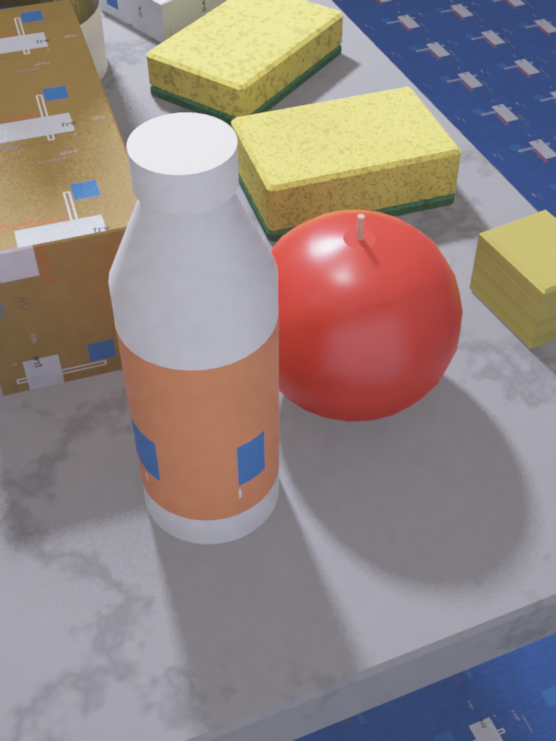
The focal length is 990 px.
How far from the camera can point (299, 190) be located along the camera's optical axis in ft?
1.526

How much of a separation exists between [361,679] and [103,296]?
0.577 feet

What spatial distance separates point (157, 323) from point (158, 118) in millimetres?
58

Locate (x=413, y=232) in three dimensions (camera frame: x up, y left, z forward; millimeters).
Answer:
(52, -51, 373)

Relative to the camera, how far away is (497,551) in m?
0.360

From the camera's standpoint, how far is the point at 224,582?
1.153ft

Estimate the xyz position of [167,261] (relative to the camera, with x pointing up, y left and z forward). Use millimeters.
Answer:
(31, 31, 277)

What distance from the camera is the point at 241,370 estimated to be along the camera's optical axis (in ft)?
0.992

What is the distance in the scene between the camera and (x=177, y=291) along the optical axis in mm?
280

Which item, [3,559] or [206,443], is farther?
[3,559]

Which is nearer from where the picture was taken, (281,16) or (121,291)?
(121,291)

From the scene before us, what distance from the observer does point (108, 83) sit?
1.928 ft

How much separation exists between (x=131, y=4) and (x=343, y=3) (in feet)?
7.217

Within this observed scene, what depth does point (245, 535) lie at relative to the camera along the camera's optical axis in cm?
36.5

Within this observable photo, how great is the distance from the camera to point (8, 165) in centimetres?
40.1

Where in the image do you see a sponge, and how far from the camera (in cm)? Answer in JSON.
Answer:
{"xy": [245, 56], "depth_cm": 55.4}

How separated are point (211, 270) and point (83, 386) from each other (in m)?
0.157

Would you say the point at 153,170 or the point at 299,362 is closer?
the point at 153,170
